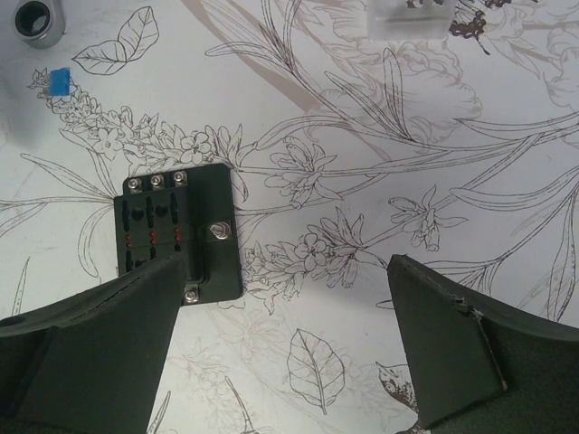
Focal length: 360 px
* **gripper tip distance to the blue fuse (m):** 0.215
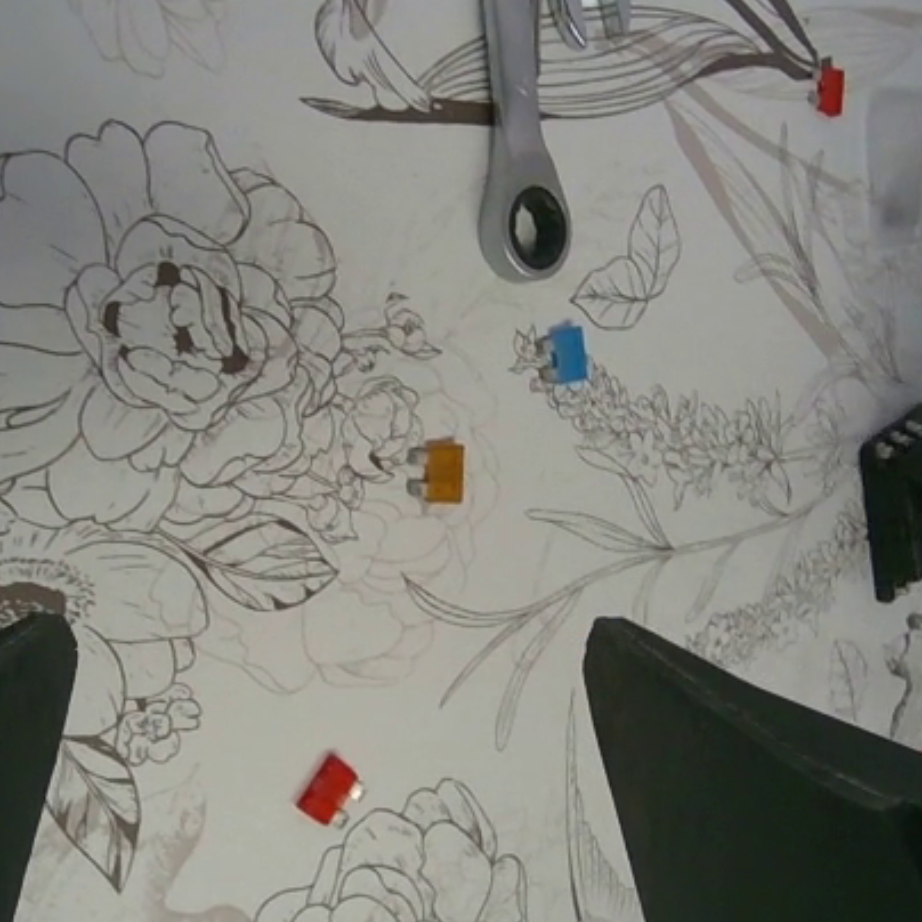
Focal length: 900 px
* **gripper tip distance to the blue fuse @ x=564, y=345 (m):** 0.199
